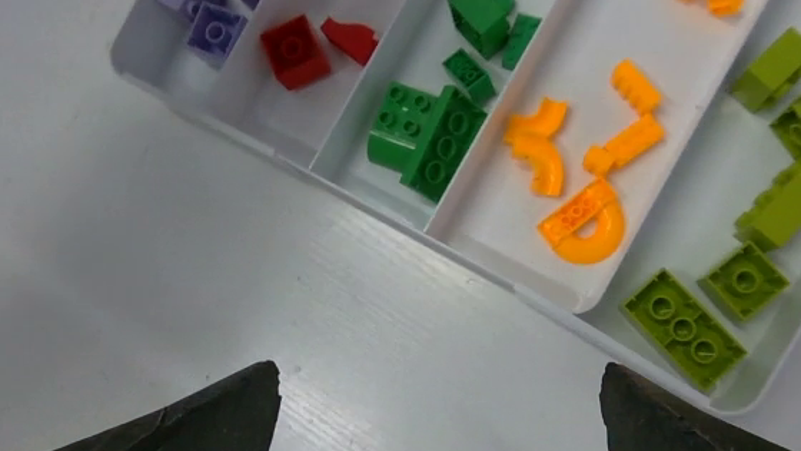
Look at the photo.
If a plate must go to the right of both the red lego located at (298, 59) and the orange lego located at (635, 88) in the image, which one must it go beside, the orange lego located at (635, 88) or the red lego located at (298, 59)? the orange lego
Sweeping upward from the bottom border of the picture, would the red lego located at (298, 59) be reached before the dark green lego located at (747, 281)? no
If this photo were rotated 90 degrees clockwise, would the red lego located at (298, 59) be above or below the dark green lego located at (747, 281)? above
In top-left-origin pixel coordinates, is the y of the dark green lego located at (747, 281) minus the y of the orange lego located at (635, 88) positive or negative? positive
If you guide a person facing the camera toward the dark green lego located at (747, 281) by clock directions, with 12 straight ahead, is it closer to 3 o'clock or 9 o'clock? 9 o'clock
